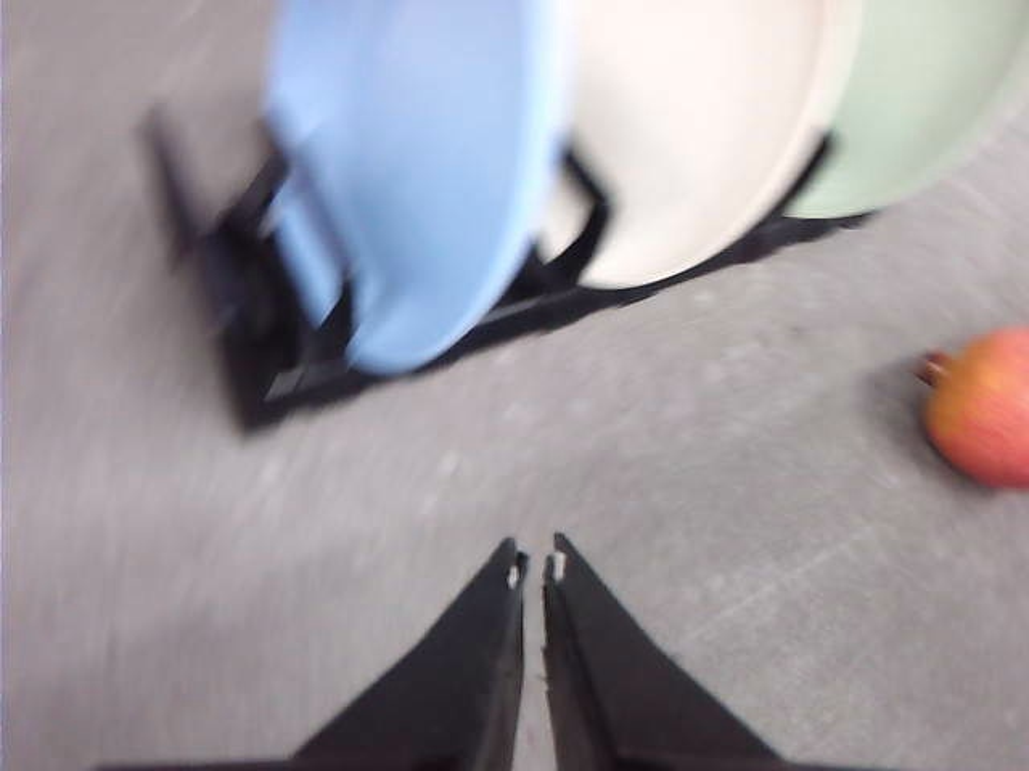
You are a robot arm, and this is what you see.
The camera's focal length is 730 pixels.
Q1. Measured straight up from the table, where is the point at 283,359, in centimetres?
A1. about 2.3 cm

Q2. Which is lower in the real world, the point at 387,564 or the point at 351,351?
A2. the point at 387,564

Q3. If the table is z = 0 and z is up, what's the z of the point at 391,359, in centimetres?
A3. about 4.3 cm

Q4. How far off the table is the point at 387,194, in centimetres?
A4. about 6.2 cm

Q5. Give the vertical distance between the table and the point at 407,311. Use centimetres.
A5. about 4.4 cm

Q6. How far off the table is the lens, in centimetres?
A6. about 30.3 cm

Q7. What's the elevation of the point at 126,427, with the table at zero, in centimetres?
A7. about 0.0 cm

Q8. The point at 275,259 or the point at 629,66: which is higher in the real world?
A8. the point at 629,66

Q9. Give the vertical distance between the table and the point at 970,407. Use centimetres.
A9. about 4.5 cm

